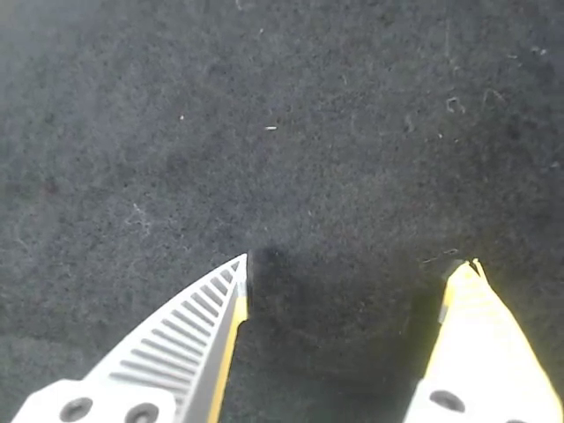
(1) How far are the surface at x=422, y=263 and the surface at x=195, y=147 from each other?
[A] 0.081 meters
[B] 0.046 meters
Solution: A
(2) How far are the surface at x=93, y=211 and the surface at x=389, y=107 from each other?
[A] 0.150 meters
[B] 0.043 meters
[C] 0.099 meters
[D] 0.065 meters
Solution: C
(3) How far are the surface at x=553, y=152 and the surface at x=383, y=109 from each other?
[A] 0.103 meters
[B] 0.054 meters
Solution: B
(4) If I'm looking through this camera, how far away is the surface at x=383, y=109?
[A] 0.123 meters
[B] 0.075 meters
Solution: A
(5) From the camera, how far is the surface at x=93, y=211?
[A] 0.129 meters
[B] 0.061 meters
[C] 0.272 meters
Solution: A
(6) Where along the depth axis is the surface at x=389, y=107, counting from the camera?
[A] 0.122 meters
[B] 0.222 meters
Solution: A
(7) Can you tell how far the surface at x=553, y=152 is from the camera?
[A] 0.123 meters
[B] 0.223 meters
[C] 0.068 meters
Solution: A
